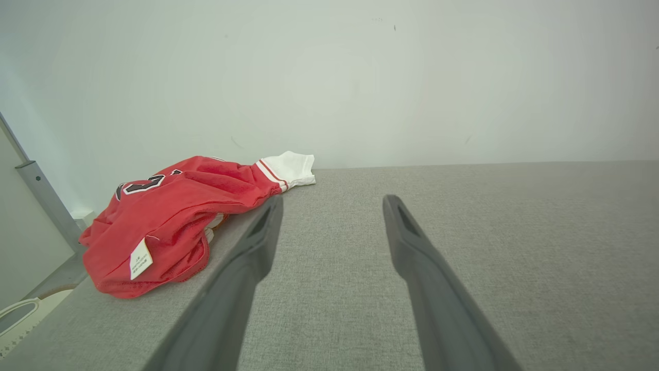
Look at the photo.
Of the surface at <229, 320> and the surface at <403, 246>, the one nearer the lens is the surface at <229, 320>.
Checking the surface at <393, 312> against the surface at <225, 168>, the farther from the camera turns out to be the surface at <225, 168>.
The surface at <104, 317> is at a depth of 23.4 cm.
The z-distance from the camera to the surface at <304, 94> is 58.0 cm.
